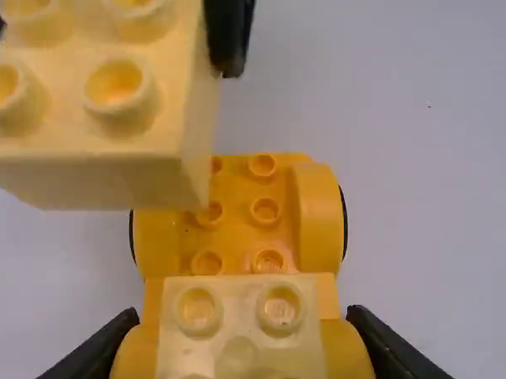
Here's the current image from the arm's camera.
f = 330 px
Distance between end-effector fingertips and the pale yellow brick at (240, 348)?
Approx. 32mm

